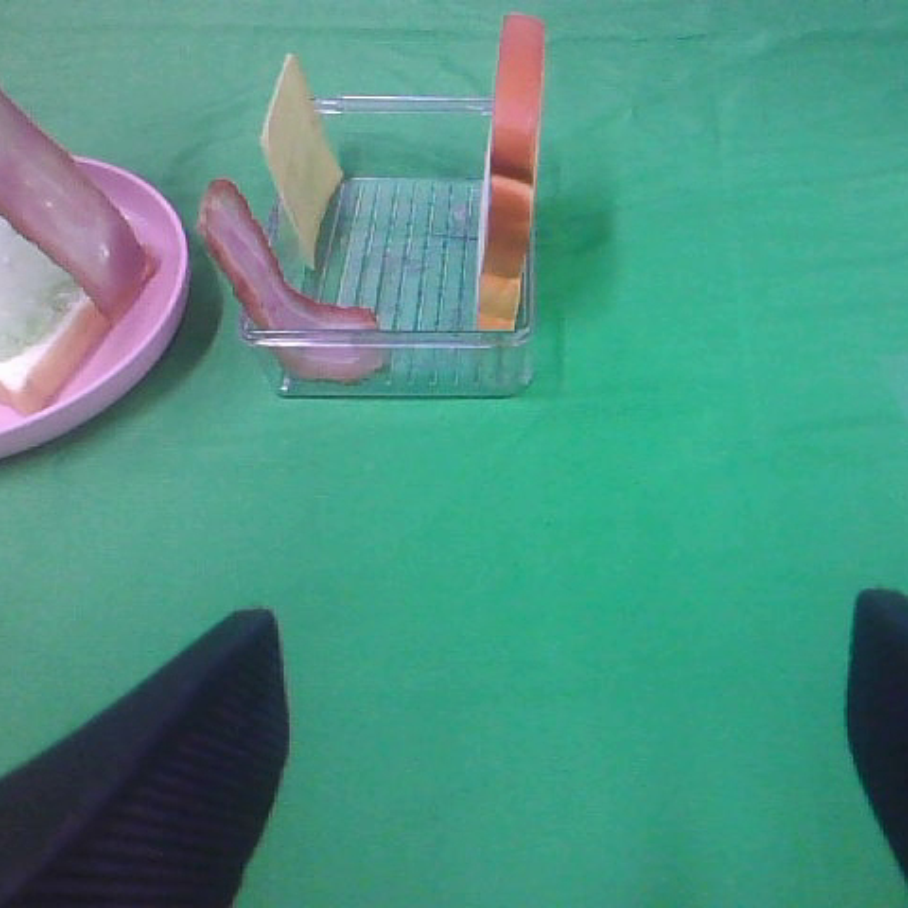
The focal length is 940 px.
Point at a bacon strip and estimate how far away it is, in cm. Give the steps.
Location: (2, 156)
Edges: (0, 213), (64, 151)
Apparent span = sqrt((64 - 0)^2 + (213 - 151)^2) = 89 px
Real span ≈ 4.0 cm
Depth = focal length * real span / apparent span = 940 * 4.0 / 89 = 42.2 cm
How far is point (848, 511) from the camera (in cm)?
42.1
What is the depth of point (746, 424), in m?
0.451
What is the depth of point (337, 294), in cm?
50.3
